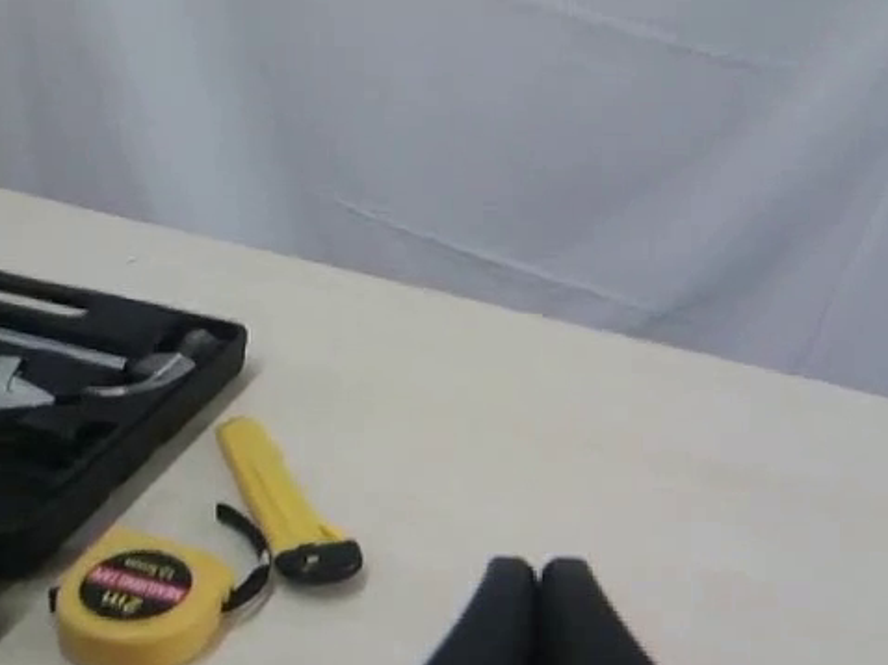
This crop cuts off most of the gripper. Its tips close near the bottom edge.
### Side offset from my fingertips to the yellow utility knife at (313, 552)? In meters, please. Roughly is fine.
0.09 left

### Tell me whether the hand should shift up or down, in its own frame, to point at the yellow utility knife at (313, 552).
down

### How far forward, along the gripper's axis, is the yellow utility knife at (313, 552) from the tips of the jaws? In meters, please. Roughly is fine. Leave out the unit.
0.26

